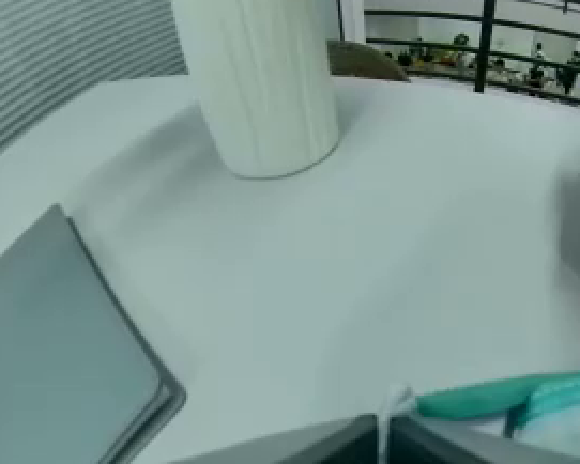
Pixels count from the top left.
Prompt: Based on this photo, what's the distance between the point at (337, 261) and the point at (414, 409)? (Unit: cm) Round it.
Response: 8 centimetres.

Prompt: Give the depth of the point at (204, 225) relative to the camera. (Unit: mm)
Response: 202 millimetres.

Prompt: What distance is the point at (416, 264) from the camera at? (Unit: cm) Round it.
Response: 14 centimetres.

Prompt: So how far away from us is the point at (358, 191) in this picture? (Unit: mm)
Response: 188 millimetres.

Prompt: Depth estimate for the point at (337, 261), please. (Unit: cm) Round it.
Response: 15 centimetres.

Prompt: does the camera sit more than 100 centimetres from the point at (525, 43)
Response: Yep.

